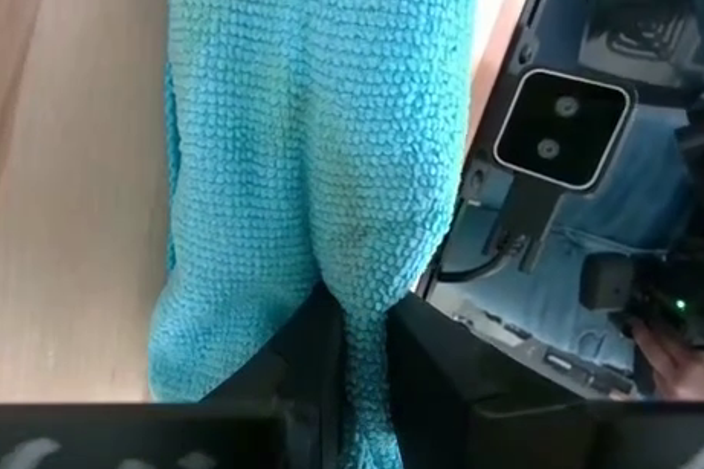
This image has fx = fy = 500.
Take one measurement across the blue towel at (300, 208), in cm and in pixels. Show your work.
Actual size ≈ 5.2 cm
Edges: (171, 203), (450, 215)
Size in the image = √((450 - 171)² + (215 - 203)²) = 279 px
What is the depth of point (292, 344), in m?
0.074
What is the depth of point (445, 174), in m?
0.087
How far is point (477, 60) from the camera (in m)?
0.197
